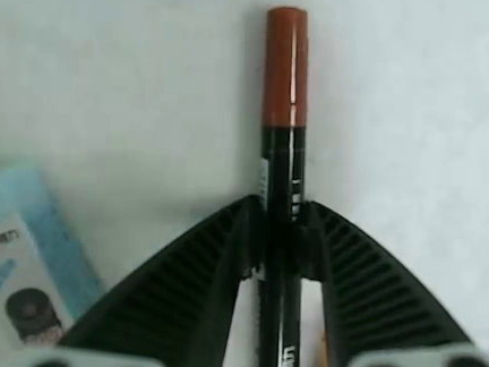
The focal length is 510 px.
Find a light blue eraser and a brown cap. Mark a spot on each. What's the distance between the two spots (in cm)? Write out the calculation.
Light blue eraser: pixel (18, 255), depth ~ 11.6 cm
Brown cap: pixel (286, 67), depth ~ 12.5 cm
Gap across the image ~ 7.5 cm
Depth gap = 12.5 - 11.6 = 0.9 cm
Straight-line distance = sqrt(gap across the image**2 + depth gap**2) = sqrt(7.5**2 + 0.9**2) = 7.6 cm
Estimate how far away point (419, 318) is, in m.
0.09
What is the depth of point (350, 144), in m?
0.13
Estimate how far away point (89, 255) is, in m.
0.13
